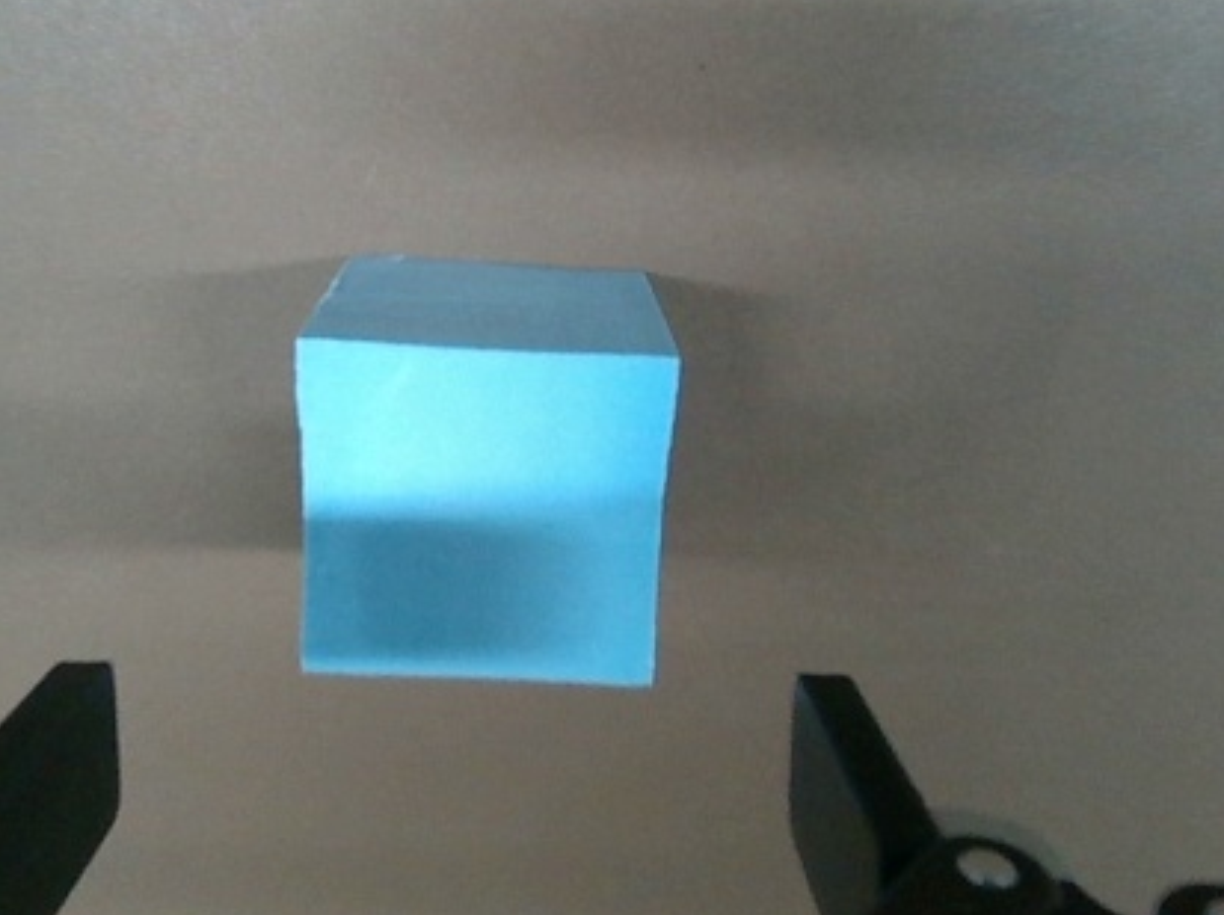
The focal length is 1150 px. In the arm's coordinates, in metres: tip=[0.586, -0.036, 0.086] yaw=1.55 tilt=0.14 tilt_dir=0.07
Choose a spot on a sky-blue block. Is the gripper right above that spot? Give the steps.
Sky-blue block: at (490, 404)
Going straight down, the gripper lands at: (462, 657)
Gap right in the image: about 0.006 m
Gap up in the image: about 0.043 m
Image right, in the arm's axes = (cos(yaw), sin(yaw)) = (cos(1.55), sin(1.55)) = (0.021, 1.000)
Image up, in the arm's axes = (-sin(yaw), cos(yaw)) = (-1.000, 0.021)
Move = gap right * image right + gap up * image up = 0.006 * (0.021, 1.000) + 0.043 * (-1.000, 0.021) = (-0.043, 0.007) m
New position = tip + move = (0.586, -0.036) + (-0.043, 0.007) = (0.543, -0.029) m
Length of the move = sqrt((-0.043)^2 + 0.007^2) = 0.044 m
Lined up (within 0.02 m)? 0.044 >= 0.02, so no
